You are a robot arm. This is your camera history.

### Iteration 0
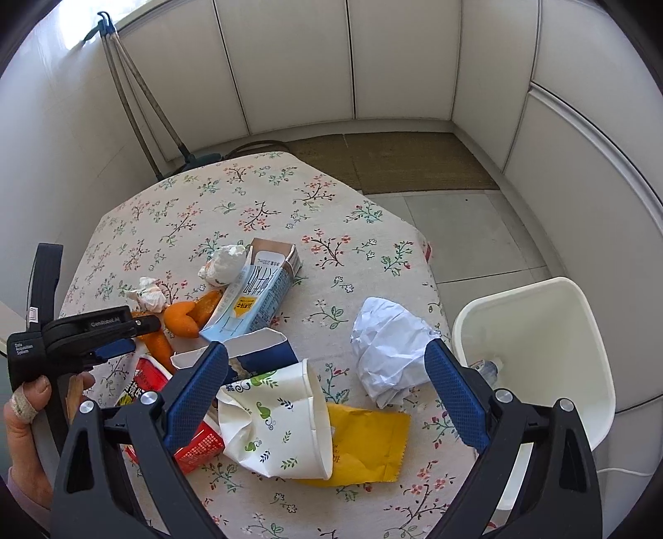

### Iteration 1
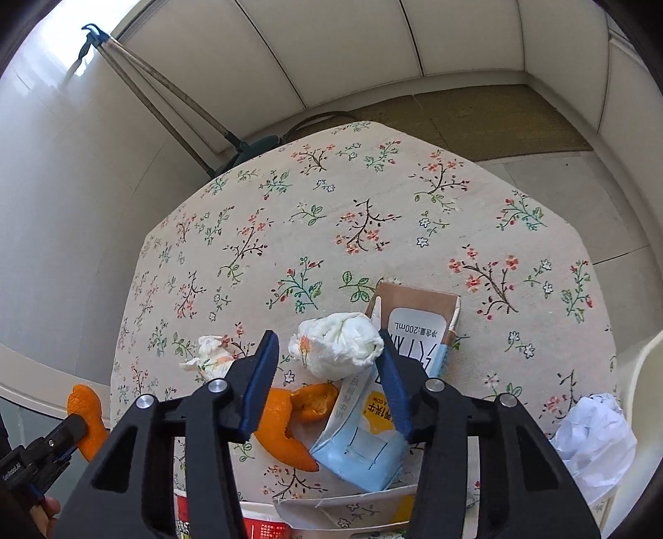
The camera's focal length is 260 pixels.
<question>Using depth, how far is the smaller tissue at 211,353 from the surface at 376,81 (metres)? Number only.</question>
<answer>0.840</answer>
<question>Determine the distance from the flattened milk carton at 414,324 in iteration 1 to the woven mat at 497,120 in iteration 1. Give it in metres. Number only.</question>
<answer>0.739</answer>
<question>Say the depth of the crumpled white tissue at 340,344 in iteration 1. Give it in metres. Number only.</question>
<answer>0.118</answer>
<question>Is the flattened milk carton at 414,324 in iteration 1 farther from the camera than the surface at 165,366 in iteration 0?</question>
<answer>no</answer>
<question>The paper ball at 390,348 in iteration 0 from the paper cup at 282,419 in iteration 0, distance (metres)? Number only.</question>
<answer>0.086</answer>
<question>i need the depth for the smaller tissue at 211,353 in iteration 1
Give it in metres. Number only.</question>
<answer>0.191</answer>
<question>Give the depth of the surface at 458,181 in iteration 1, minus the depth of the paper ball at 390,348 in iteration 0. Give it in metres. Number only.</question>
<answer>0.042</answer>
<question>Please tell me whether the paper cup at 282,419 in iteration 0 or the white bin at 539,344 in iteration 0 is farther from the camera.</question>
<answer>white bin</answer>
